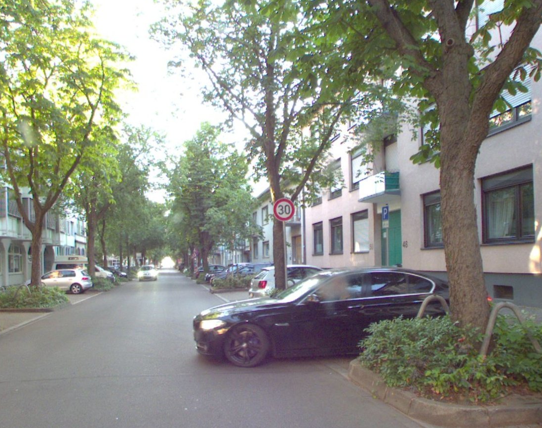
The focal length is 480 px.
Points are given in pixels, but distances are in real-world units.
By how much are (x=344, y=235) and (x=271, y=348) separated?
18276 millimetres

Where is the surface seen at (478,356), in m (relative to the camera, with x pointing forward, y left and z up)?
(4.87, -2.00, -1.40)

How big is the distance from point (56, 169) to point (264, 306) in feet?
47.5

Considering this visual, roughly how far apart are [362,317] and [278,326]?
51.3 inches

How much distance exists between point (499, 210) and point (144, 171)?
71.0 feet

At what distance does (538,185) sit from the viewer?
1261cm

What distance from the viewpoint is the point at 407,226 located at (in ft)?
61.6

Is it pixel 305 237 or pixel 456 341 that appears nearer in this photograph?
pixel 456 341

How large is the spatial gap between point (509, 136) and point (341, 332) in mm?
8883

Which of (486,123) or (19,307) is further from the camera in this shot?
(19,307)

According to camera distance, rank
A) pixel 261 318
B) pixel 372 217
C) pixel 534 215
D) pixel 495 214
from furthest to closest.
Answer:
pixel 372 217
pixel 495 214
pixel 534 215
pixel 261 318

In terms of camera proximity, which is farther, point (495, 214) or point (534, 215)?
point (495, 214)

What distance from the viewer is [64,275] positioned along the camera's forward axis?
88.4 feet

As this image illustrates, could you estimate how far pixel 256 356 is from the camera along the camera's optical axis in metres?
7.04

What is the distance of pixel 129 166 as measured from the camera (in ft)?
94.7

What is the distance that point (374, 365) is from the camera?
607 centimetres

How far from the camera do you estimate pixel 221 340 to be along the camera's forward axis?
7.22 meters

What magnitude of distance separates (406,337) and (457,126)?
2.42 meters

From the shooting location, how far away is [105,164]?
19273 mm

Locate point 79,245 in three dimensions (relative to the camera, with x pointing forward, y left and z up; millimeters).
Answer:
(55707, 23465, -3743)

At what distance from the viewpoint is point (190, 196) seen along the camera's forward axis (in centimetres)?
3826

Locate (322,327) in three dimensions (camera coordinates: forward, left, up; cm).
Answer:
(729, -74, -172)

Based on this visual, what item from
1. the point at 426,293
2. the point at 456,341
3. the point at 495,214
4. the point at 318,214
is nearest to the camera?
the point at 456,341
